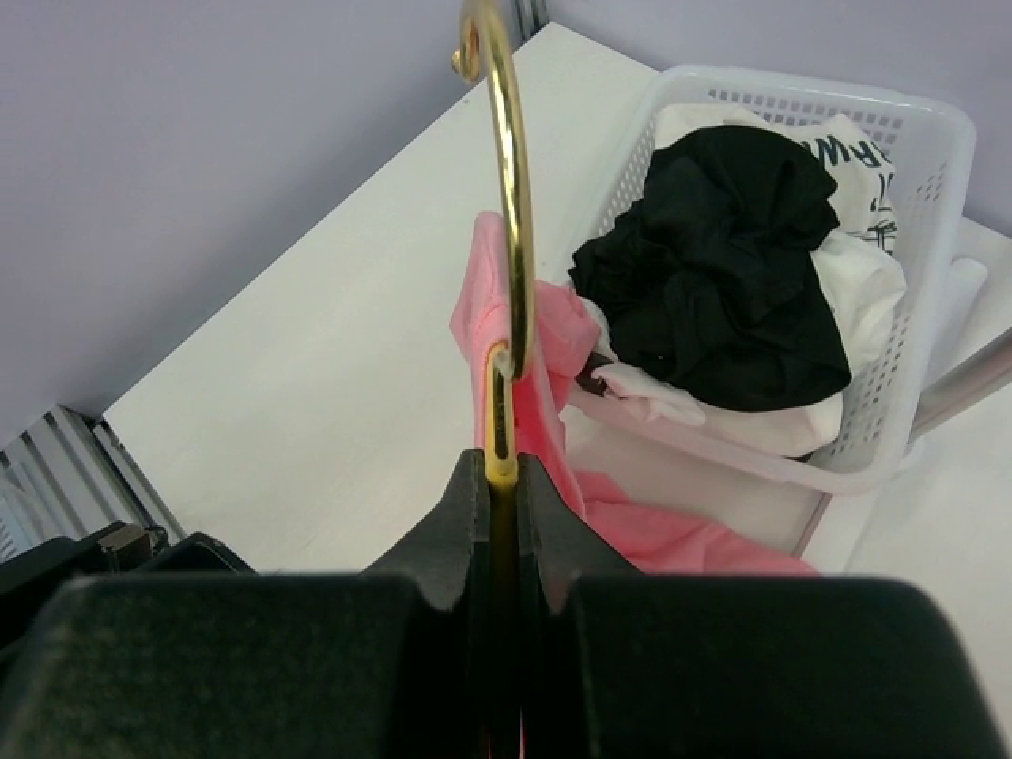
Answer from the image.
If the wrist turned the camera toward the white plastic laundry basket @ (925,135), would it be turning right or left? Right
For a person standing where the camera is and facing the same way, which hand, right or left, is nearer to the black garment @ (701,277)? Right
